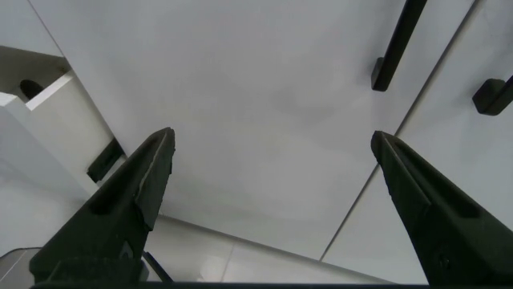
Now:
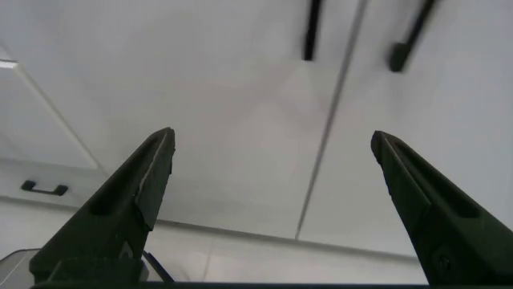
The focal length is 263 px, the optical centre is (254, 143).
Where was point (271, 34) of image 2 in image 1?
[340, 55]
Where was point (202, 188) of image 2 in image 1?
[230, 199]
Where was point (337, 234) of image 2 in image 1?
[366, 263]
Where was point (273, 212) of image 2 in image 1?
[301, 232]
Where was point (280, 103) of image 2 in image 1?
[334, 128]
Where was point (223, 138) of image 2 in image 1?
[262, 155]
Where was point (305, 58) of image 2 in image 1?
[374, 87]
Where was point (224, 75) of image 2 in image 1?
[276, 92]
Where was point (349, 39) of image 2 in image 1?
[431, 70]
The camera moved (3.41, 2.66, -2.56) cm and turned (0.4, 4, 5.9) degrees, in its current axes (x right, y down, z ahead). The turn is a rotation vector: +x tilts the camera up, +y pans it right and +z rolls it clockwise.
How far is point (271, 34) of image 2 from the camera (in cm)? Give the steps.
In image 1: (340, 55)
Lens distortion: small
Corrected for the turn = (340, 55) rotated by (-0.4, -4, -5.9) degrees = (311, 51)
Disparity in x = 311 - 271 = 40 px
Pixels from centre = 311 - 254 = 57 px
Depth = (focal length * move right - pixels from centre * move ahead) / disparity = (263 * 3.41 - 57 * (-2.56)) / 40 = (896.83 - (-145.92)) / 40 = 1042.75 / 40 = 26.1 cm
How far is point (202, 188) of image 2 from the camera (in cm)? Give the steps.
In image 1: (230, 199)
Lens distortion: small
Corrected for the turn = (230, 199) rotated by (-0.4, -4, -5.9) degrees = (217, 205)
Disparity in y = 205 - 188 = 17 px
Pixels from centre = 205 - 143 = 62 px
Depth = (focal length * move down - pixels from centre * move ahead) / disparity = (263 * 2.66 - 62 * (-2.56)) / 17 = (699.58 - (-158.72)) / 17 = 858.3 / 17 = 50.5 cm
